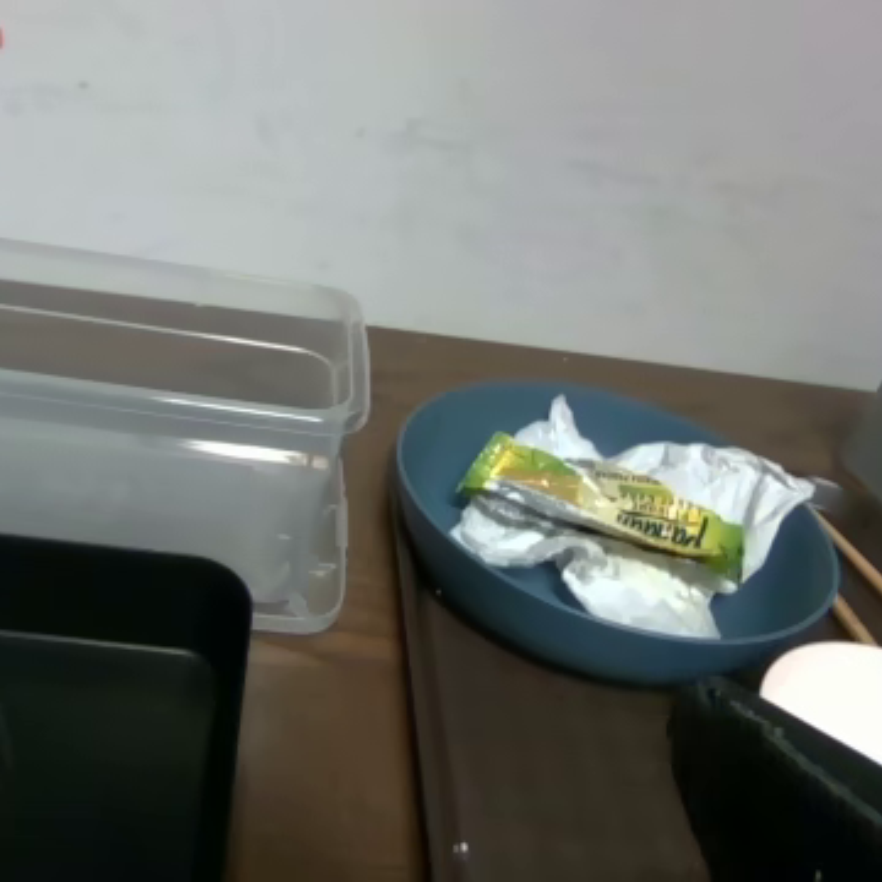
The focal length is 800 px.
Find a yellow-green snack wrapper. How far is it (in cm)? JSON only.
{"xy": [603, 498], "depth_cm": 39.9}
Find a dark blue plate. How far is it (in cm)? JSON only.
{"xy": [520, 603], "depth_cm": 31.4}
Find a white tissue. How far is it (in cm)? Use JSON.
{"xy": [640, 589], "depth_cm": 36.1}
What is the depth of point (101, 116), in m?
0.534
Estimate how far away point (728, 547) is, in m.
0.373
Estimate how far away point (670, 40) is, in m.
0.520
